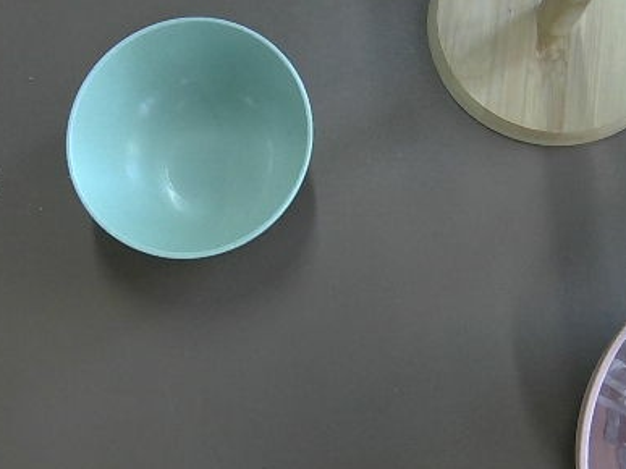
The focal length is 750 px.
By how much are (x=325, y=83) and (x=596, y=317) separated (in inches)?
8.30

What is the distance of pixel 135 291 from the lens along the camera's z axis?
45.0 centimetres

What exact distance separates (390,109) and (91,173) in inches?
7.07

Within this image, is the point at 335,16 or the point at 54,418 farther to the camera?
the point at 335,16

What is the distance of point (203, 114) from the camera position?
45.1 cm

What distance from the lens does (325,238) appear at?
445mm

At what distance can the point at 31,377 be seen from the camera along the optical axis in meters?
0.45

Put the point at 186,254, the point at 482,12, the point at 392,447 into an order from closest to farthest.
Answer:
1. the point at 186,254
2. the point at 392,447
3. the point at 482,12

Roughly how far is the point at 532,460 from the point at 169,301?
0.23 meters

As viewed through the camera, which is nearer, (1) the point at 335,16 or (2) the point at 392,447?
(2) the point at 392,447

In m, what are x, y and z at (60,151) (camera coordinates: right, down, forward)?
(-0.158, -0.052, 0.470)

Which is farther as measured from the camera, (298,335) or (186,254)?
(298,335)

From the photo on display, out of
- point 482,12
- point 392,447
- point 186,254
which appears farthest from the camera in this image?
point 482,12

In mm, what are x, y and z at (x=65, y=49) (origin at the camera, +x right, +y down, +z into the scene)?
(-158, -118, 482)

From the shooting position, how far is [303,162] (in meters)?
0.40

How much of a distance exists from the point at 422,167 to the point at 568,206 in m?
0.09

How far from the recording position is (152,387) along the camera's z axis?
439 mm

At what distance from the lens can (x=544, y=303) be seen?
0.43 m

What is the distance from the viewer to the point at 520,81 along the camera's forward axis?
0.44 metres

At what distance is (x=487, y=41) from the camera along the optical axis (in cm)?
44.5

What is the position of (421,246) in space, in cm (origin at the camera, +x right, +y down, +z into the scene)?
(6.4, 0.7, 43.9)

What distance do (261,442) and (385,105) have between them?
0.21m

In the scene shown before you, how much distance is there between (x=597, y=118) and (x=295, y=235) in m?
0.19
